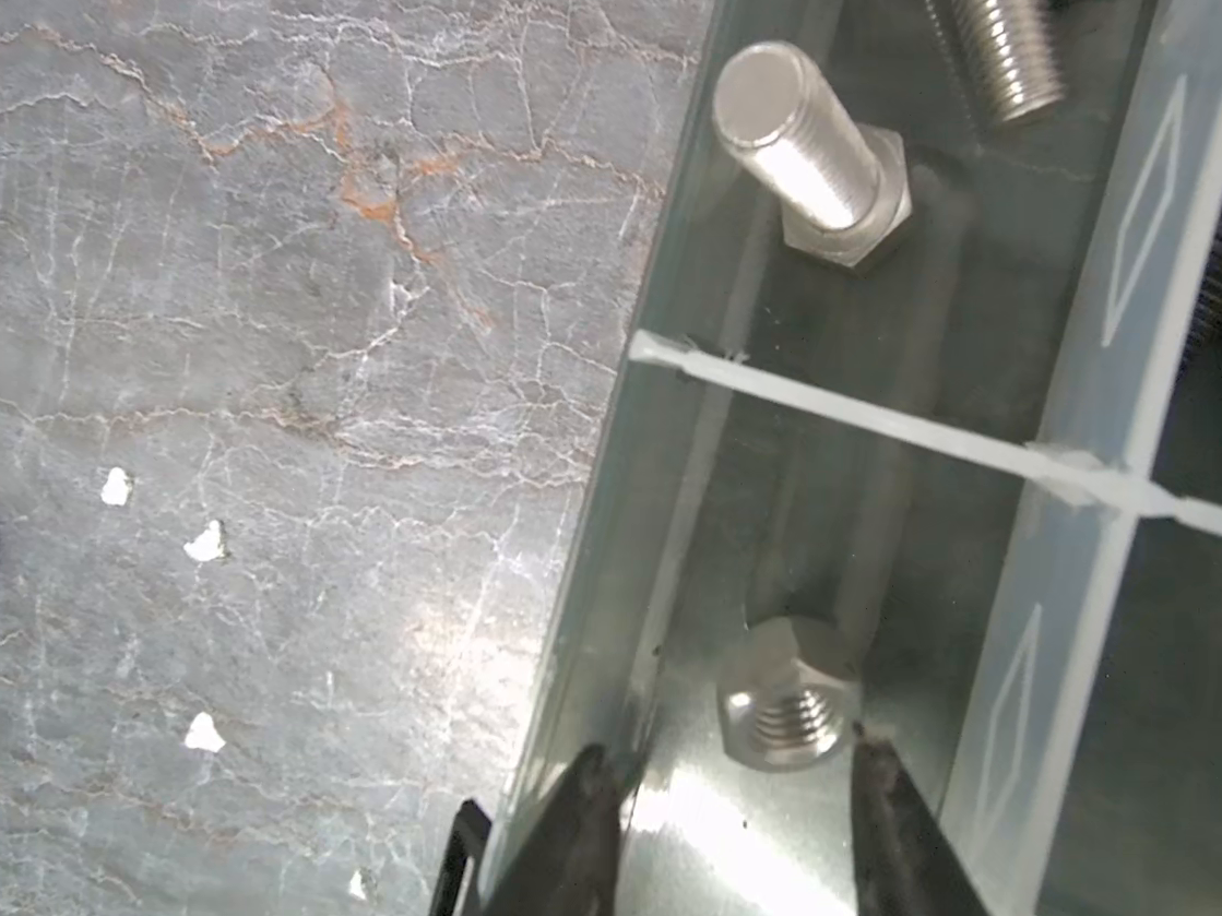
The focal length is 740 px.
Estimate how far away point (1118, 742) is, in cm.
12.9
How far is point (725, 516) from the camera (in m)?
0.146
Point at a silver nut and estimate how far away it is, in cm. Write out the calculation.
Pixel: (786, 682)
Opposite edges: (718, 693), (861, 693)
Apparent span = 861 - 718 = 143 px
Physical span ≈ 2.6 cm
Depth = focal length * physical span / apparent span = 740 * 2.6 / 143 = 13.5 cm
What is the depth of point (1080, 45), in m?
0.136
